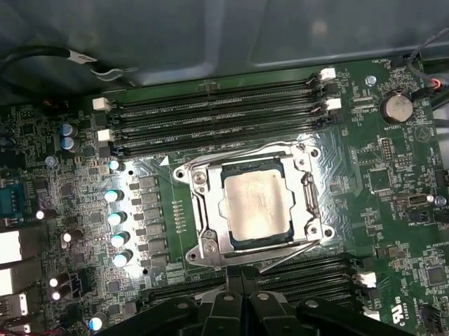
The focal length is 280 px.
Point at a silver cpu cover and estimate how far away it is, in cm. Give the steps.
Pixel: (208, 211)
Opposite edges: (194, 216), (315, 194)
Span in the image = sqrt((315 - 194)^2 + (216 - 194)^2) = 123 px
Actual span: about 8.2 cm
Depth = focal length * actual span / span in the image = 280 * 8.2 / 123 = 18.7 cm
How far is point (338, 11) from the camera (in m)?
0.14
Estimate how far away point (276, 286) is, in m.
0.19
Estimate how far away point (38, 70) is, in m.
0.14
